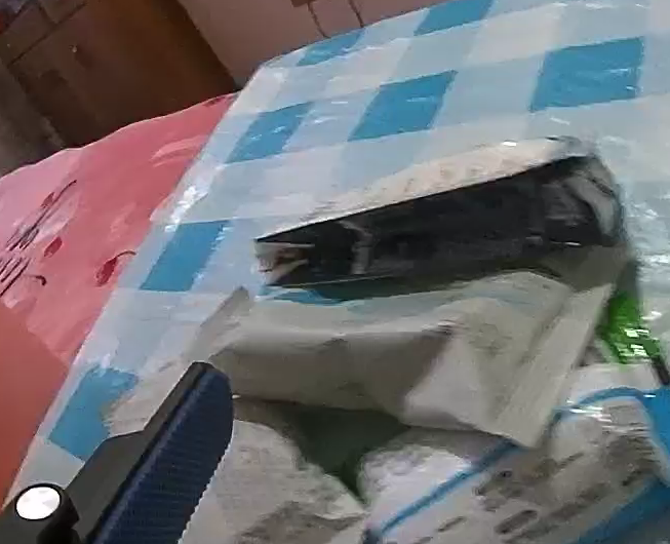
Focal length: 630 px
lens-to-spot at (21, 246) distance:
103.7 centimeters
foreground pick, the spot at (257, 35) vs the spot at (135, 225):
the spot at (135, 225)
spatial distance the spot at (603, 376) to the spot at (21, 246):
109.0 centimeters
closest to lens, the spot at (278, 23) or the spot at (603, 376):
the spot at (603, 376)
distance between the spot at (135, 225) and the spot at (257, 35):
144.1 centimeters
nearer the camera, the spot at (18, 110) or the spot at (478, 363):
the spot at (478, 363)
